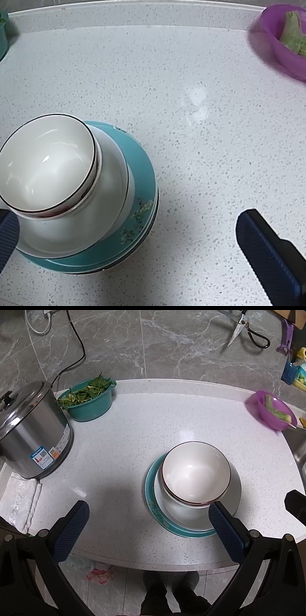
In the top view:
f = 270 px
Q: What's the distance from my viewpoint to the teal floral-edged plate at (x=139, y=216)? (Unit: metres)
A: That's 0.279 metres.
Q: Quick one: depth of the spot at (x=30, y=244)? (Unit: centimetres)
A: It's about 23.6 centimetres away.
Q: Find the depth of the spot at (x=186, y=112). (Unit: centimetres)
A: Maybe 39.1 centimetres.
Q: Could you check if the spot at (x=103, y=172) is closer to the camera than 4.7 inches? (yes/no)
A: no
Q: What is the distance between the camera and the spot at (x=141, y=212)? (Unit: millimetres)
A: Looks like 280 millimetres.
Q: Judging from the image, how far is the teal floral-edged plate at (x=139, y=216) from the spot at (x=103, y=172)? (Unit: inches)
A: It's about 2.8 inches.
